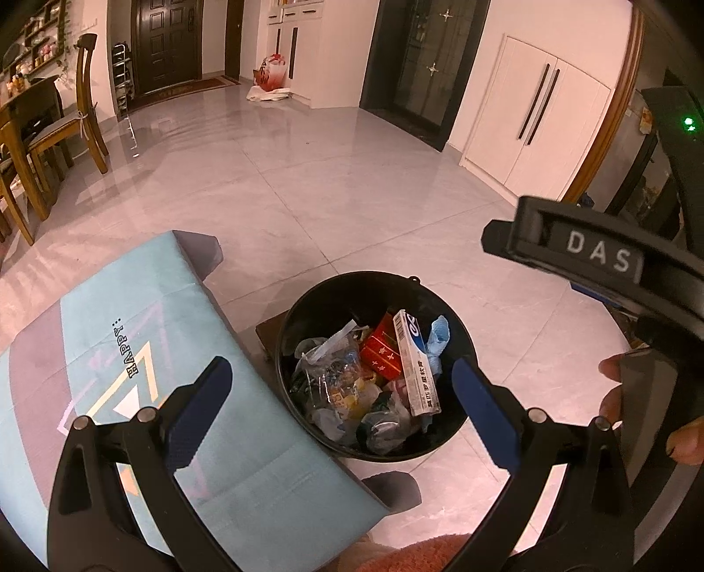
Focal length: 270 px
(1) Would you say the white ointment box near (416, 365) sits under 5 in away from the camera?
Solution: No.
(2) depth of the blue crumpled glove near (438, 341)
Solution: About 13 in.
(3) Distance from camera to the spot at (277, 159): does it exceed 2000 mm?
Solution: No.
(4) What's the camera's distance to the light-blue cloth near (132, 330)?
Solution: About 10 in.
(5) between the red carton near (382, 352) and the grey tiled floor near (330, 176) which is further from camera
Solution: The grey tiled floor.
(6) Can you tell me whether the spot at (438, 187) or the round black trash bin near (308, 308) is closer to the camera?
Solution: The round black trash bin near (308, 308).
